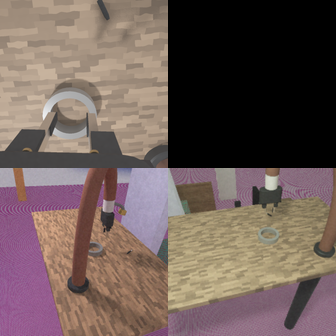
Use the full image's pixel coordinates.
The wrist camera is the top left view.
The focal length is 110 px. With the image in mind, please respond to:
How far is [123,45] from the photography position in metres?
0.200

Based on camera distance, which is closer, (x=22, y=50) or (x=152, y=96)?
(x=22, y=50)

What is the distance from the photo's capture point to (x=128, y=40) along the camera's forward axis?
0.651 feet

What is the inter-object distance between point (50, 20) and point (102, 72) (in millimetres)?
130

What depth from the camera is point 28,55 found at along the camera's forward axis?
200 millimetres

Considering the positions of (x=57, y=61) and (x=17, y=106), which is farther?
(x=17, y=106)

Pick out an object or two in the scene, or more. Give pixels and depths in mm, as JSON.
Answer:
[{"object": "plug", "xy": [102, 7], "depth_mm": 176}]

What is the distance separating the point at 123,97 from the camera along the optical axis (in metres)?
0.228

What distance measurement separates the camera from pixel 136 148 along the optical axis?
10.40 inches

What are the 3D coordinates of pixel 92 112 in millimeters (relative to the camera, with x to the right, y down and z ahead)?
(17, 54, 208)

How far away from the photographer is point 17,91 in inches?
8.54

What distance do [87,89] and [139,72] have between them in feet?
0.354

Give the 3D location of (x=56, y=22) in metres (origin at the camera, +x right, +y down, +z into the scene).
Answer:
(-0.047, -0.105, 0.187)

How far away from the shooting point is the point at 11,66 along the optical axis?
204 millimetres

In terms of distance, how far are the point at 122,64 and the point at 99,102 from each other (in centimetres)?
8.9

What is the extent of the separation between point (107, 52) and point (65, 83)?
0.327 ft

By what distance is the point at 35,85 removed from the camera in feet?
0.705
